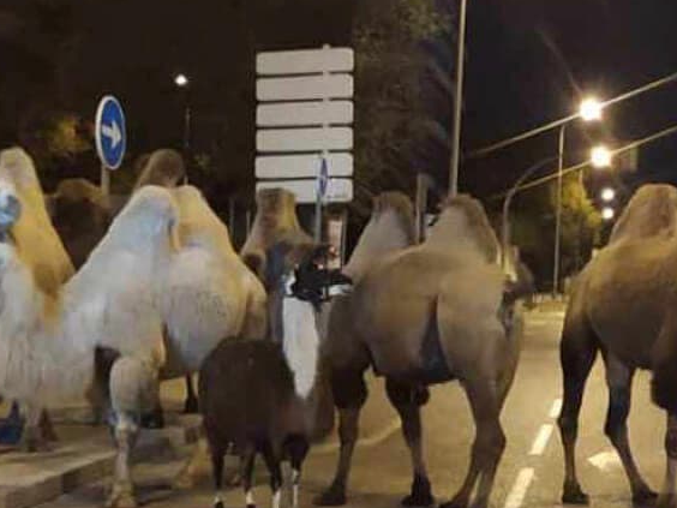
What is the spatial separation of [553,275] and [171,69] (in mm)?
47276

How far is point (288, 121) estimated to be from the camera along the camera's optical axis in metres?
15.0

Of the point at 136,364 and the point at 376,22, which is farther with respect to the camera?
the point at 376,22

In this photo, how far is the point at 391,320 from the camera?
9.80 m

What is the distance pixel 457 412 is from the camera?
16.9 meters

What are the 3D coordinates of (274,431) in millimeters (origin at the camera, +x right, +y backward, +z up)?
(-417, -8911, -1153)

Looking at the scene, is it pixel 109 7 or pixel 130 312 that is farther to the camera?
pixel 109 7

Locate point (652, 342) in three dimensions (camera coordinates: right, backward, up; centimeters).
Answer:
(228, -990, -64)

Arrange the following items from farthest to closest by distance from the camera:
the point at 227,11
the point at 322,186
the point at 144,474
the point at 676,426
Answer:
the point at 227,11
the point at 322,186
the point at 144,474
the point at 676,426

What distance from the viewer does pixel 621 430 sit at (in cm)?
1083

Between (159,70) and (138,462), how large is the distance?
1330cm

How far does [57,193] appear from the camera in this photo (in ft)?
46.6

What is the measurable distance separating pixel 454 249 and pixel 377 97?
571 inches

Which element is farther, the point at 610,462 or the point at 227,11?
the point at 227,11

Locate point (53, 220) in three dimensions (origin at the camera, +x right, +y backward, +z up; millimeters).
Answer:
(-2819, -13759, 329)

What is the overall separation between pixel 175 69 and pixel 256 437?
1574 centimetres

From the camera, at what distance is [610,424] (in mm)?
10894

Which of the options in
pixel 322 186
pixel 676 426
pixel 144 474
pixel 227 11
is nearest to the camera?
pixel 676 426

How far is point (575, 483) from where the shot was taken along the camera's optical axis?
10.5 metres

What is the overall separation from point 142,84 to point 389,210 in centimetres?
1433

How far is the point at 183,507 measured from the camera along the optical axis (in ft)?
32.9

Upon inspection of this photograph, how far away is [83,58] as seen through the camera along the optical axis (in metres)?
26.0

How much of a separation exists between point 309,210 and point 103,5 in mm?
6735
